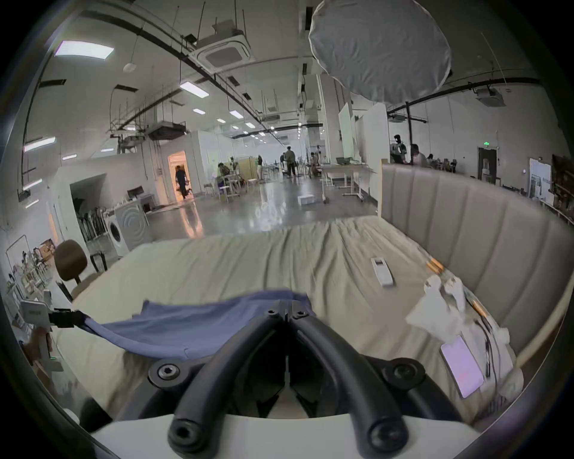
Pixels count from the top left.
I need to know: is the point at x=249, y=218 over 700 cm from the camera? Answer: no
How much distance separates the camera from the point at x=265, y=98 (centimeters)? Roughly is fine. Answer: 647 cm
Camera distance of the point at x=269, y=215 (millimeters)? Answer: 3119 mm
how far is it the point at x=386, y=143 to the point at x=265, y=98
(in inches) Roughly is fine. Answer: 279 in
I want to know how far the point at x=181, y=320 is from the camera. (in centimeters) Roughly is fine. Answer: 43 cm
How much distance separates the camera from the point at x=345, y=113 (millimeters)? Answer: 3255 mm
